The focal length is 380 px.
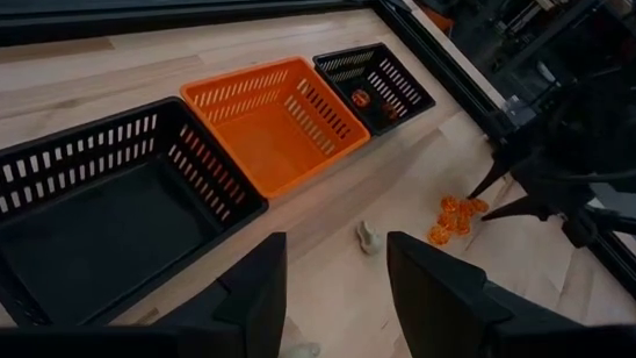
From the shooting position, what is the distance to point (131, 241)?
0.863 ft

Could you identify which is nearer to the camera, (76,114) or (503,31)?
(76,114)

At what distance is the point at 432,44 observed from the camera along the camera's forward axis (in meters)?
0.70

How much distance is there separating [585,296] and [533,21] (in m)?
3.11

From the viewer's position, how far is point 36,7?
0.31 m

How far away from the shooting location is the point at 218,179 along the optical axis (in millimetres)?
289

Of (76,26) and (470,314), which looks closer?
(470,314)

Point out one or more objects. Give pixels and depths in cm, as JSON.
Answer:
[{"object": "baskets", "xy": [273, 116], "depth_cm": 40.5}]

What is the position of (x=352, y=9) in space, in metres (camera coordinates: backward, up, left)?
(-0.651, 0.291, -0.059)

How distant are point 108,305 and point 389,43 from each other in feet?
1.92

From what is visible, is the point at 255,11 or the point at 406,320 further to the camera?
the point at 255,11

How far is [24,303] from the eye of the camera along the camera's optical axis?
0.20 m

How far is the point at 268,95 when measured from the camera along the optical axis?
39.3 centimetres

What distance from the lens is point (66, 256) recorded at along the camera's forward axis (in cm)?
23.7

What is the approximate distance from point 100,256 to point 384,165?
0.32 metres

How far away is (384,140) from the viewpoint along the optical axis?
0.49 meters

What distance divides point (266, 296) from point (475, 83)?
72.2 centimetres

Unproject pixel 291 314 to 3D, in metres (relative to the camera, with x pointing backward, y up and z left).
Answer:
(-0.297, -0.108, 0.021)
